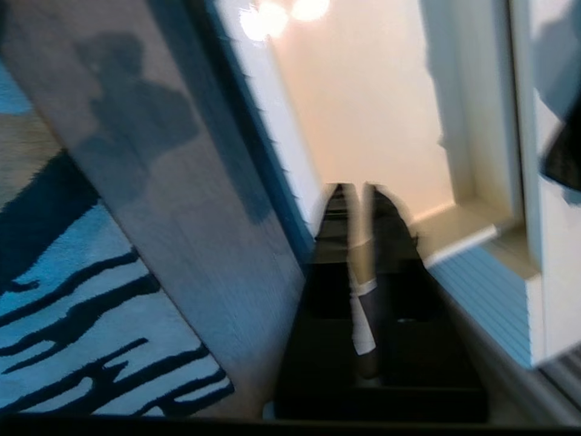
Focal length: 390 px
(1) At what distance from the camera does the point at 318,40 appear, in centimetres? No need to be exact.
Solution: 34 cm or so.
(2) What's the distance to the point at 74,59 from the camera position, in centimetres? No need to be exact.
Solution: 57 cm, roughly.
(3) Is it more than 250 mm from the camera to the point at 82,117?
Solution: yes
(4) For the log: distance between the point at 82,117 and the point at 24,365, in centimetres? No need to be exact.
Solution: 46 cm
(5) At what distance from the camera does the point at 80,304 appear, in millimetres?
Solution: About 708 mm from the camera.
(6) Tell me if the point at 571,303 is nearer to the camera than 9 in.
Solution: no
